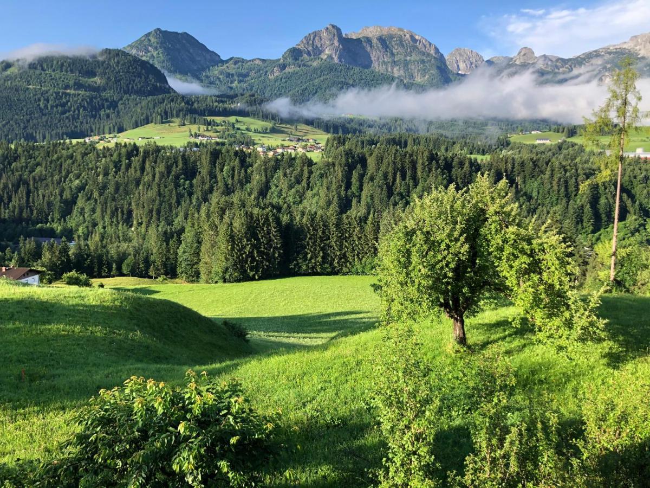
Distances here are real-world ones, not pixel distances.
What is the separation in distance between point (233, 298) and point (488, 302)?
196 ft

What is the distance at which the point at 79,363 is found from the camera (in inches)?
706

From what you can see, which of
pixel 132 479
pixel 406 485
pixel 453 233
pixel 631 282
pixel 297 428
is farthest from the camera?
pixel 631 282

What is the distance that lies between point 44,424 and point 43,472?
7.73 metres

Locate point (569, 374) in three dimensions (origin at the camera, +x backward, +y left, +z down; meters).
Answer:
(-14.04, -9.31, 4.98)

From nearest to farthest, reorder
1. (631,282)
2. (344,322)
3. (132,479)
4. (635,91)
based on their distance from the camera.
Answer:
(132,479), (635,91), (344,322), (631,282)

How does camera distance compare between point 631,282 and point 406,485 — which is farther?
point 631,282

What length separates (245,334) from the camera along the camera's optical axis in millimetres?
34094

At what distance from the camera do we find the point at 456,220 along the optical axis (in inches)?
616

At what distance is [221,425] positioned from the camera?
19.1 feet

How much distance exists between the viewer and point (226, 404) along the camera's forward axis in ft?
20.8

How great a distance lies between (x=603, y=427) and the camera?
749cm

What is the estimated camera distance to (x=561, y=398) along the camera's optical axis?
502 inches

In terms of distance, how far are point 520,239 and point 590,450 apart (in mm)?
8705

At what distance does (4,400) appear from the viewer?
12.7 metres

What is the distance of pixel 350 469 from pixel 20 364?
15956 millimetres

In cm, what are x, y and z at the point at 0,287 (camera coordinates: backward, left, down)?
(-2767, 2437, 327)

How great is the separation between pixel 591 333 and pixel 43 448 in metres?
17.6

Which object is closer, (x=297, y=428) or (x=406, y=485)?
(x=406, y=485)

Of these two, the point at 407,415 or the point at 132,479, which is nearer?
the point at 132,479

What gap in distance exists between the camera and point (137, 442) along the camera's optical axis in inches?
223

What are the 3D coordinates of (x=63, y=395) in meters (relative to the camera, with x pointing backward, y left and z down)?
(-13.60, 9.66, 5.59)

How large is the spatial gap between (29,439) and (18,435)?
487 millimetres
